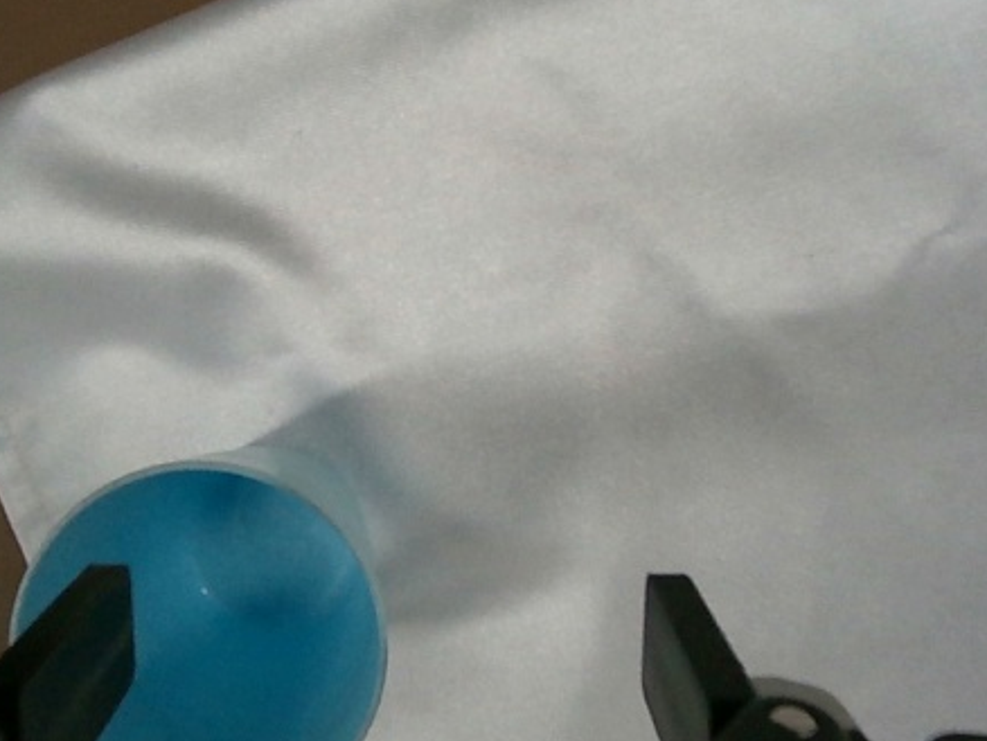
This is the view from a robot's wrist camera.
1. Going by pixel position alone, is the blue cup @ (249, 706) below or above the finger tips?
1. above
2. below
2
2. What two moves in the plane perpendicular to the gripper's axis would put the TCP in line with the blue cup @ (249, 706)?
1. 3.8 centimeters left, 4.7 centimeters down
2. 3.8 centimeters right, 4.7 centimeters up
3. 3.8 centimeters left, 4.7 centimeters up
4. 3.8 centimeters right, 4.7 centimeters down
1
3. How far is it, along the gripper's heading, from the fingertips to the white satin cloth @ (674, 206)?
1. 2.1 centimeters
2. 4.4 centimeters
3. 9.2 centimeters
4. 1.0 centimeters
3
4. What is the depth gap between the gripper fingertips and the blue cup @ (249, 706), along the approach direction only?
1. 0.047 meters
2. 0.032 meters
1
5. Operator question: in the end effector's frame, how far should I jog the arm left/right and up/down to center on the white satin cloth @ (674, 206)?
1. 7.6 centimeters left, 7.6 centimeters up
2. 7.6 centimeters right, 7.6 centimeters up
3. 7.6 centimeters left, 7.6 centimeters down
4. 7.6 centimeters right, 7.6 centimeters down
2
